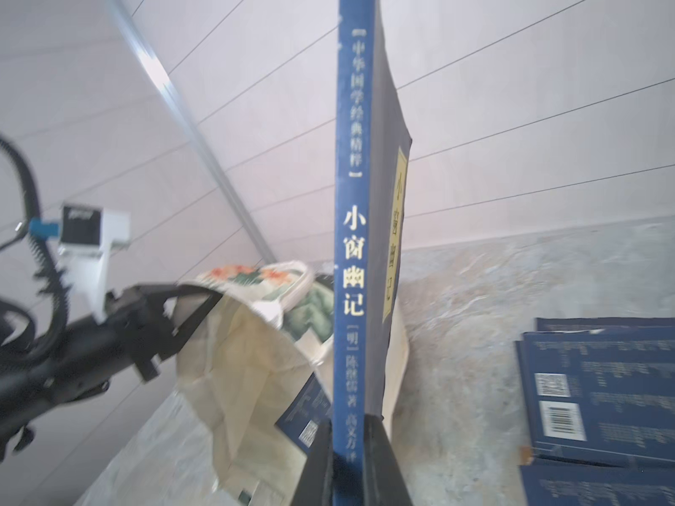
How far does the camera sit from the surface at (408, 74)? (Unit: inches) Around 21 inches.
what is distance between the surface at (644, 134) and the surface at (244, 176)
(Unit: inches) Around 34 inches, point to point.
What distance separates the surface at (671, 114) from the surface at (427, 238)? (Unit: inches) Estimated: 17 inches.
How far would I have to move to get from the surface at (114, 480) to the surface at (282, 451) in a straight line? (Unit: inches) About 16 inches apart.
